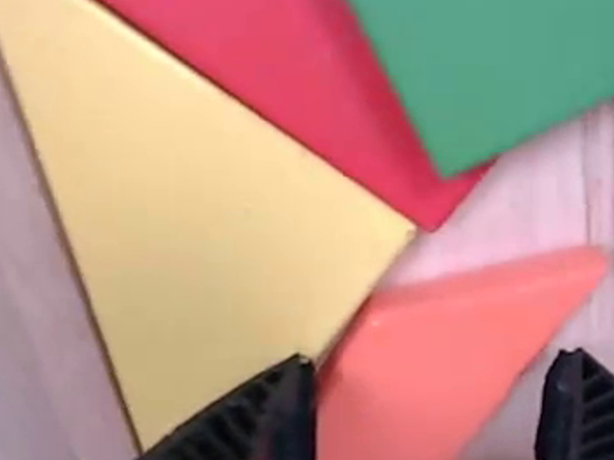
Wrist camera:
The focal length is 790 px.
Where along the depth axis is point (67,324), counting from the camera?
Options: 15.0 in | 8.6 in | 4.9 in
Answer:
4.9 in
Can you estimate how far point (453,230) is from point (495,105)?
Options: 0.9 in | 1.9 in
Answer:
0.9 in
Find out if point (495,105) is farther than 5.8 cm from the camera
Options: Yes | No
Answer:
Yes
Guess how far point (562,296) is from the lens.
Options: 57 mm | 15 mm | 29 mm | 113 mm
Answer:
113 mm
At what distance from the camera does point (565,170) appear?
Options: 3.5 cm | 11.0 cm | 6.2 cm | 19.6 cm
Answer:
11.0 cm
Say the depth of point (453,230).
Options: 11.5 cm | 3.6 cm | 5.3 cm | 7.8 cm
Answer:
11.5 cm
